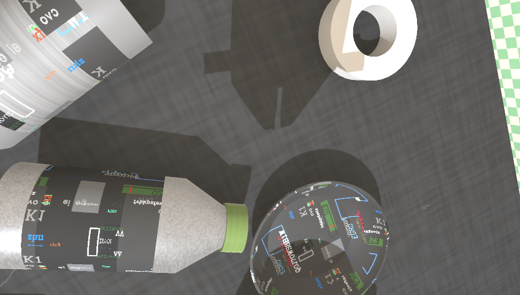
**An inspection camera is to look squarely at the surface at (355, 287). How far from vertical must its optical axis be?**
63°

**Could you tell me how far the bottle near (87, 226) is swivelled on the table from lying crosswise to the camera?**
11°

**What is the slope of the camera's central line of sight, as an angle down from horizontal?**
72°

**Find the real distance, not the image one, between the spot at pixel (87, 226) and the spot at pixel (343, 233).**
0.179 m

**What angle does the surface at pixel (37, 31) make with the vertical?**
90°

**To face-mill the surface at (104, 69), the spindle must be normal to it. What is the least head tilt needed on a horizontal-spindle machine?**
22°

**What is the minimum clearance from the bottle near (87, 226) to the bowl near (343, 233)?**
0.009 m

